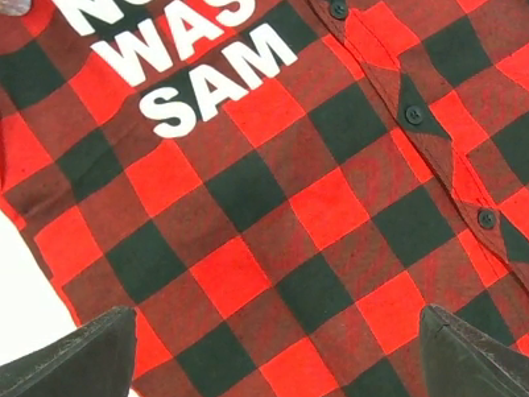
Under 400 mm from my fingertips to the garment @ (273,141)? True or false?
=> True.
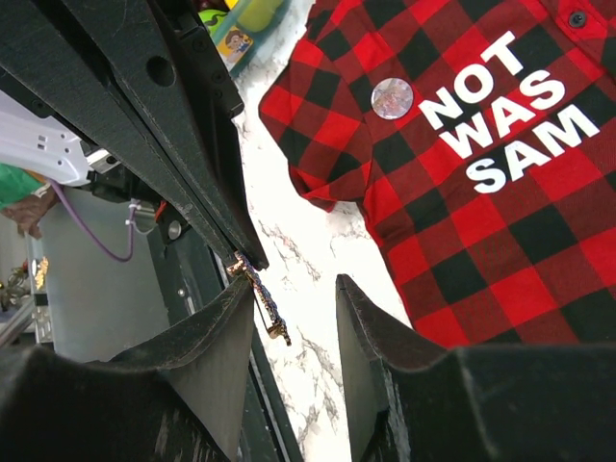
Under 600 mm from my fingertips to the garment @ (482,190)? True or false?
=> True.
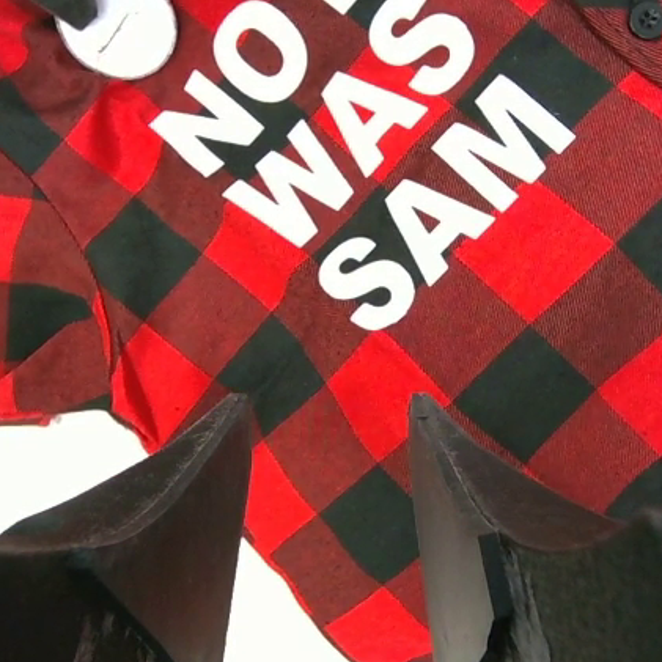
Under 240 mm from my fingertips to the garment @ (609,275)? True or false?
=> True.
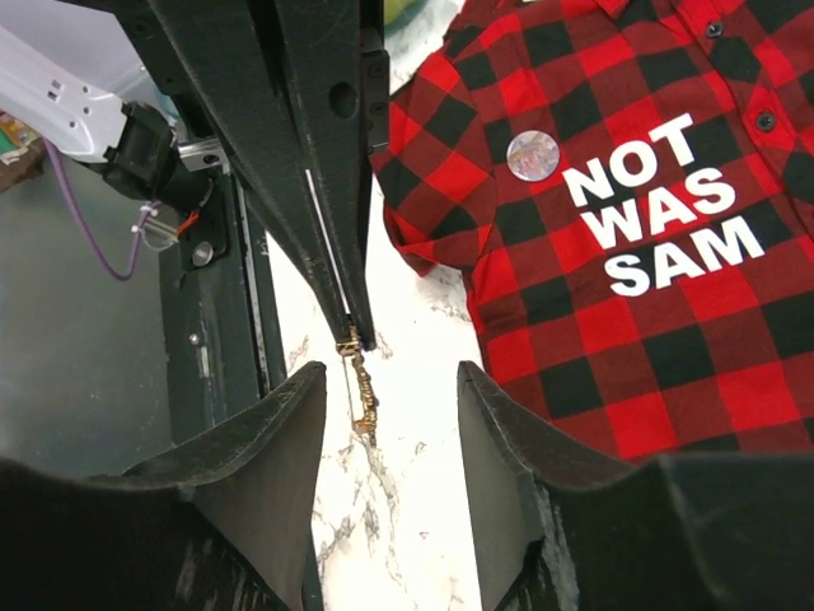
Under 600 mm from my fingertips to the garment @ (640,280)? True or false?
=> True.
